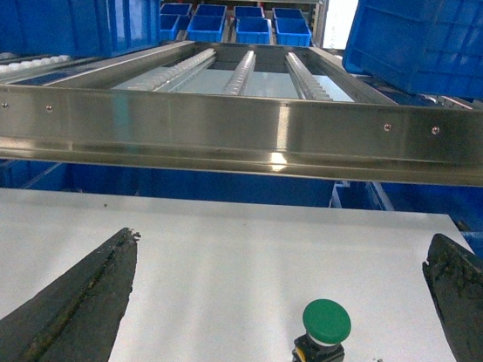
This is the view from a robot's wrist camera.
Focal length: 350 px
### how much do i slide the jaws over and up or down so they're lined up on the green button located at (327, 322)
5.1 cm to the right, then 17.4 cm down

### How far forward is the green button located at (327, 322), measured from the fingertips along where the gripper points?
About 9.6 cm

